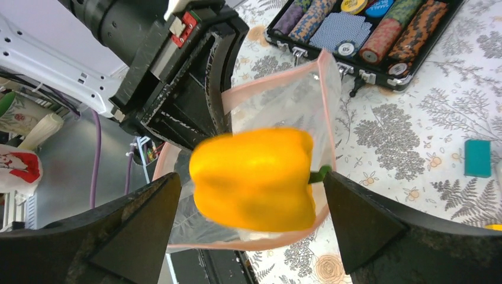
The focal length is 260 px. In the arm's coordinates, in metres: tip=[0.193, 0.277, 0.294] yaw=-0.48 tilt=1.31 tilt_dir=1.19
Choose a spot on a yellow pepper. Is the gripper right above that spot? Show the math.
Yellow pepper: at (250, 165)
Where the gripper would land: (252, 176)
Error right in the picture ~ 0.001 m
Error up in the picture ~ 0.004 m
Picture right, in the arm's axes = (cos(yaw), sin(yaw)) = (cos(-0.48), sin(-0.48)) = (0.887, -0.462)
Picture up, in the arm's axes = (-sin(yaw), cos(yaw)) = (0.462, 0.887)
Move = error right * picture right + error up * picture up = 0.001 * (0.887, -0.462) + 0.004 * (0.462, 0.887) = (0.003, 0.003) m
Goal = tip + move = (0.193, 0.277) + (0.003, 0.003) = (0.196, 0.280) m
Distance to move = sqrt(0.003**2 + 0.003**2) = 0.004 m
Lined up (within 0.02 m)? 0.004 < 0.02, so yes
